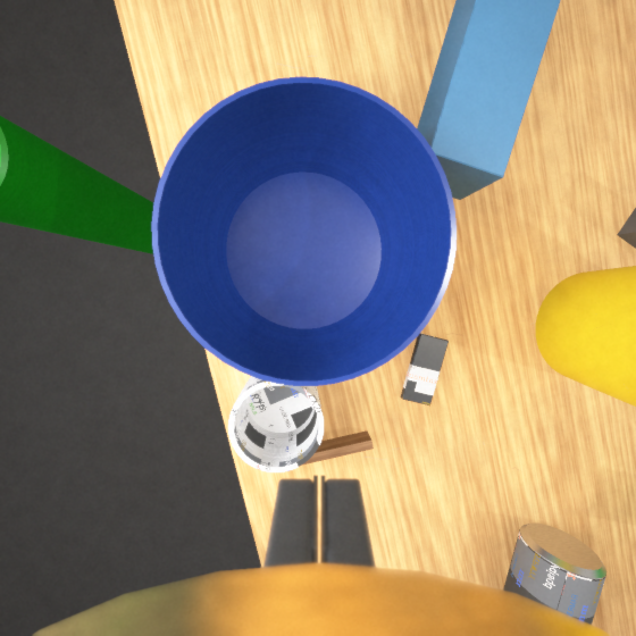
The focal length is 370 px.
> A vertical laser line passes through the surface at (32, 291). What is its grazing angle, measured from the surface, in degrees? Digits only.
90
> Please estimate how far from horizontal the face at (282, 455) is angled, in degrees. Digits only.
90
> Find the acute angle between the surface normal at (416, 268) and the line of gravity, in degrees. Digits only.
80
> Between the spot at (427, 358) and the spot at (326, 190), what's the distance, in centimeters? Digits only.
17.4
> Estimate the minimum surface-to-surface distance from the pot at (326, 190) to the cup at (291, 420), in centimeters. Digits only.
0.8
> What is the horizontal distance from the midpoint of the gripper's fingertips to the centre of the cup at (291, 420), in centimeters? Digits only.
5.4
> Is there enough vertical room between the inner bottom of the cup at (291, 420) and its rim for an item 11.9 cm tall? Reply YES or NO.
NO
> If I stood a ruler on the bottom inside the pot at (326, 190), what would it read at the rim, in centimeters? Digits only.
10.0
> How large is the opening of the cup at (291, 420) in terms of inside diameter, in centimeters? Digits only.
6.2
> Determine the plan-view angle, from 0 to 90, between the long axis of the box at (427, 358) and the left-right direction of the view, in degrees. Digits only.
76
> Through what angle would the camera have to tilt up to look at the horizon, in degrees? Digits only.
84
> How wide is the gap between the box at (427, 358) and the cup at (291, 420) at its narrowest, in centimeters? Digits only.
7.6
